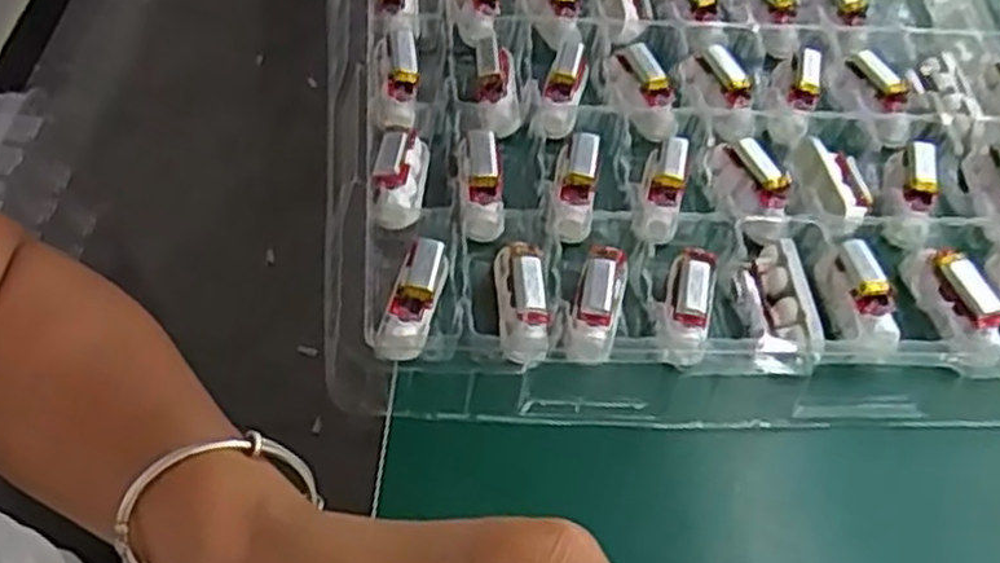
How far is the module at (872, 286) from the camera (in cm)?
41.8
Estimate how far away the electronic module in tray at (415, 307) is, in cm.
40.8
